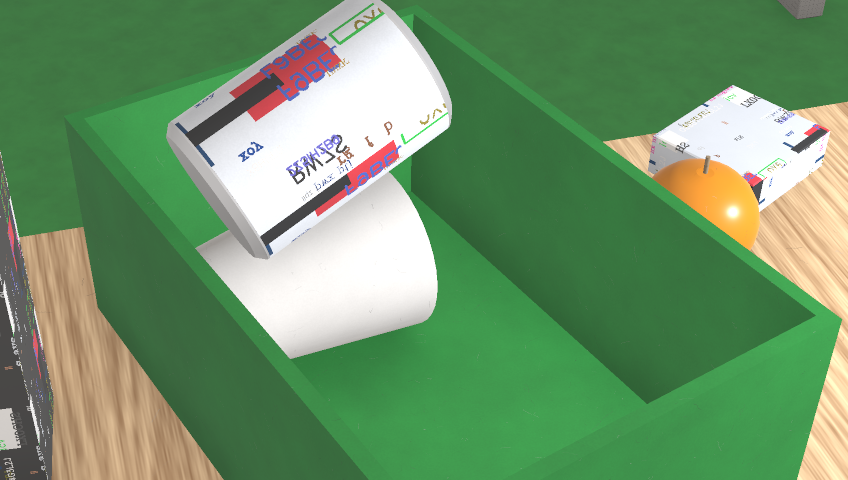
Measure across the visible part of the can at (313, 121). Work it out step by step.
Physical size: about 7.2 cm
Endpoints: (265, 55), (362, 189)
Apparent size = sqrt((362 - 265)^2 + (189 - 55)^2) = 165 px
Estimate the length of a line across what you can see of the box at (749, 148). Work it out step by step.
Physical size: about 8.7 cm
Endpoints: (674, 122), (811, 171)
Apparent size = sqrt((811 - 674)^2 + (171 - 122)^2) = 145 px
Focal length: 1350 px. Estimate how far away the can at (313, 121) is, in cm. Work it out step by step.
Depth = focal length * physical size / apparent size = 1350 * 7.2 / 165 = 58.9 cm
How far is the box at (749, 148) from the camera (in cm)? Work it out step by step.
Depth = focal length * physical size / apparent size = 1350 * 8.7 / 145 = 81.0 cm
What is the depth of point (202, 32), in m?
2.549
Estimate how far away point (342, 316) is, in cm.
63.4
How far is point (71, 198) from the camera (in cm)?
213.7
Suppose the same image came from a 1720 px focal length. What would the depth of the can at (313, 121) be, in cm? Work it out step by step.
Depth = focal length * physical size / apparent size = 1720 * 7.2 / 165 = 75.1 cm
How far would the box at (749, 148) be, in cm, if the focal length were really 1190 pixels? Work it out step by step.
Depth = focal length * physical size / apparent size = 1190 * 8.7 / 145 = 71.4 cm
